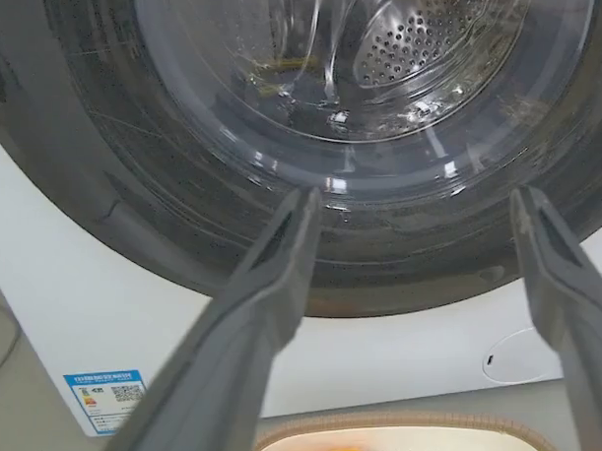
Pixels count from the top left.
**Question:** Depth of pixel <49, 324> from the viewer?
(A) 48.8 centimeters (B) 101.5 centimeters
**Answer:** A

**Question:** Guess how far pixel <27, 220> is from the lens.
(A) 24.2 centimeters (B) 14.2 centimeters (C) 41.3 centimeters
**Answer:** C

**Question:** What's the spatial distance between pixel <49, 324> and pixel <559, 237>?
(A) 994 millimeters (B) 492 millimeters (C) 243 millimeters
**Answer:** B

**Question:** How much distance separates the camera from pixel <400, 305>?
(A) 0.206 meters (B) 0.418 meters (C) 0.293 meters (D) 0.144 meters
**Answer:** B

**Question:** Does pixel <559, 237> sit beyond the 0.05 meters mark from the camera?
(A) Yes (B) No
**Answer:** A

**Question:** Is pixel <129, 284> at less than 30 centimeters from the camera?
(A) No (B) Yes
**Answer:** A

